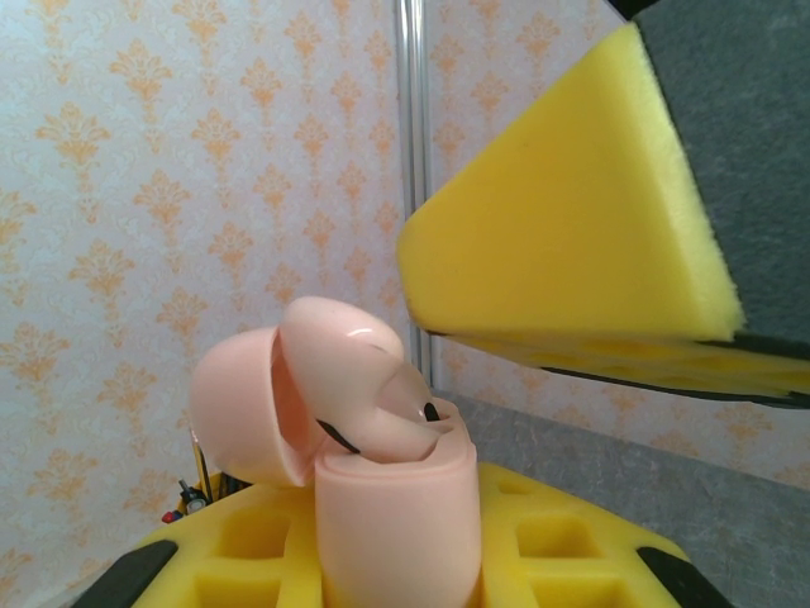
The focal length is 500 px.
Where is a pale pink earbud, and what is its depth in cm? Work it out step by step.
Location: (358, 386)
Endpoints: (309, 408), (403, 353)
Apparent span = sqrt((403 - 309)^2 + (408 - 353)^2) = 109 px
Real span ≈ 1.3 cm
Distance from the camera = focal length * real span / apparent span = 500 * 1.3 / 109 = 6.0 cm
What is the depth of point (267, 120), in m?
0.602
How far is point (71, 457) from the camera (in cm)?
47.3
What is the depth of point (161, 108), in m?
0.501
